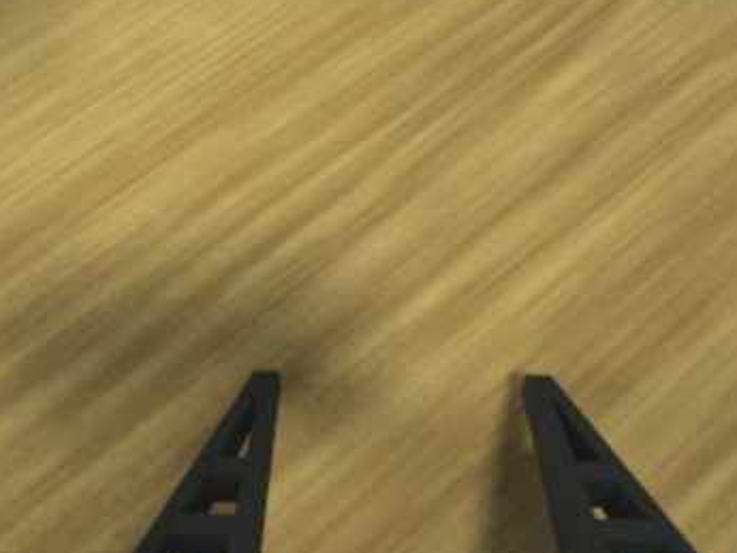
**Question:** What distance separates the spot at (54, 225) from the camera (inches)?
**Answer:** 4.4 in

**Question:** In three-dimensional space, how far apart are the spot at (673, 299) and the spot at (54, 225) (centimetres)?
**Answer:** 12.9 cm

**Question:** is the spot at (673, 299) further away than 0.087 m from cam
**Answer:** Yes

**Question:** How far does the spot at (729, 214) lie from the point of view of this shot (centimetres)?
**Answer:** 12.2 cm

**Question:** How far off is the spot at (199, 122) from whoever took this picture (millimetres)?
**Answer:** 116 mm

